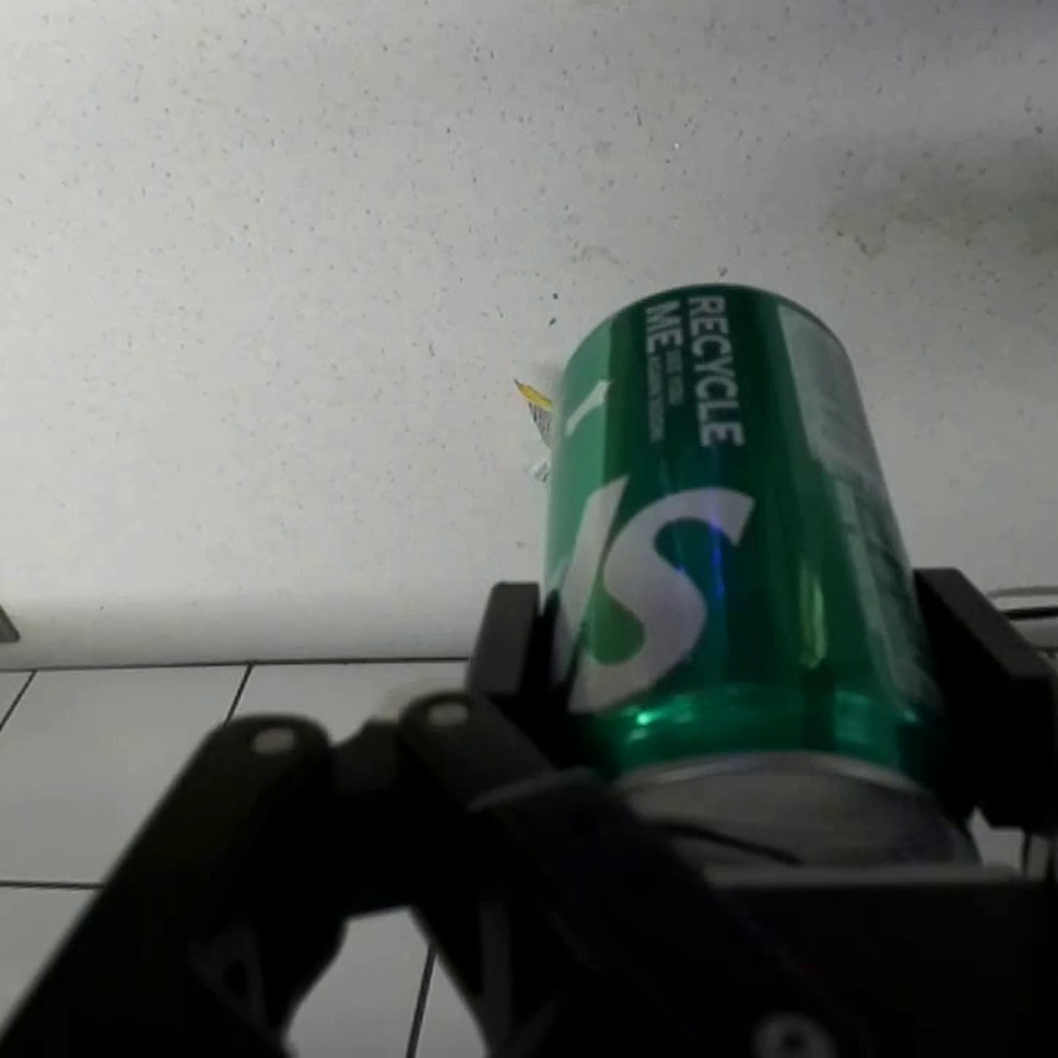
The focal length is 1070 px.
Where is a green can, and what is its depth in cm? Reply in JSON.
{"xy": [741, 641], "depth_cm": 13.0}
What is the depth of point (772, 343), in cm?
17.6
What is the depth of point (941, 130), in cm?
53.2
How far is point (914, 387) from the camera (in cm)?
63.1
